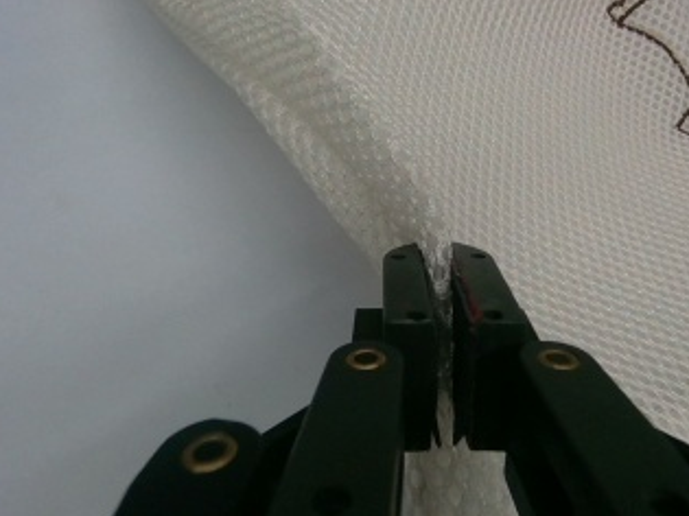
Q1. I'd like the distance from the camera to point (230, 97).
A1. 0.182 m

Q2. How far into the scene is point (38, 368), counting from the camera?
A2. 0.137 m

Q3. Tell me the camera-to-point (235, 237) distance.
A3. 0.156 m

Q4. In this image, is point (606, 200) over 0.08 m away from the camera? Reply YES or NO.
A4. YES

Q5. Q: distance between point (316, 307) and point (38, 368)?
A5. 0.077 m

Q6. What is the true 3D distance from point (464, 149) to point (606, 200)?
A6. 0.056 m

